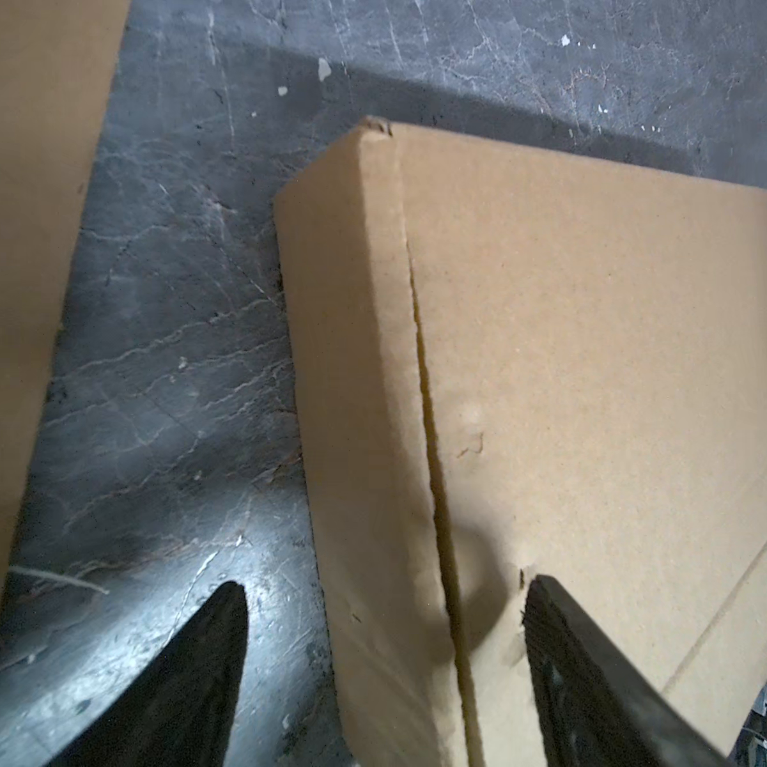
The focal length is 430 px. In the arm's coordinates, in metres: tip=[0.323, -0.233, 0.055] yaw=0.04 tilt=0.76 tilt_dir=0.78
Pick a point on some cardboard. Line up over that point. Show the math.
Cardboard: at (535, 315)
Where the gripper would land: (384, 610)
Error right in the picture ≈ 0.041 m
Error up in the picture ≈ 0.062 m
Picture right, in the arm's axes = (cos(yaw), sin(yaw)) = (cos(0.04), sin(0.04)) = (0.999, 0.040)
Picture up, in the arm's axes = (-sin(yaw), cos(yaw)) = (-0.040, 0.999)
Move = error right × picture right + error up × picture up = 0.041 × (0.999, 0.040) + 0.062 × (-0.040, 0.999) = (0.038, 0.064) m
Target = tip + move = (0.323, -0.233) + (0.038, 0.064) = (0.361, -0.169) m
Distance to move = √(0.038² + 0.064²) = 0.074 m
Lined up already (within 0.02 m)? 0.074 ≥ 0.02, so no
